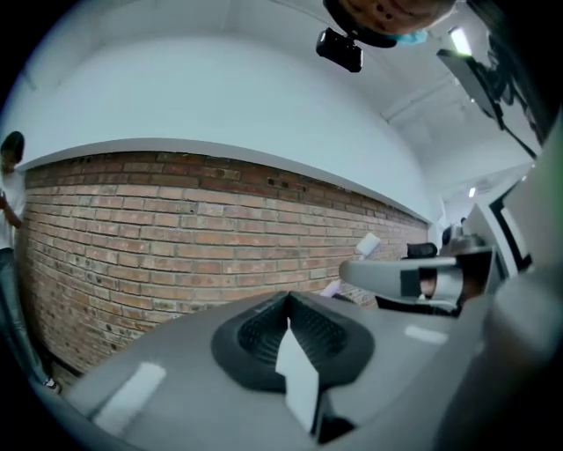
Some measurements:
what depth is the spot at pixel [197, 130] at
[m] Roughly 0.375 meters from the viewpoint.
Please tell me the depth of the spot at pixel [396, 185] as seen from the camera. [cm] It's 94.6 centimeters away.
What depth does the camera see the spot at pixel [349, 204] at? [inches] Close to 32.5 inches.
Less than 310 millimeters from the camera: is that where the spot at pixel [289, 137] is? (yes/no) No
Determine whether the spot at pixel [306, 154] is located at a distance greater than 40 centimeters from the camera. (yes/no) Yes
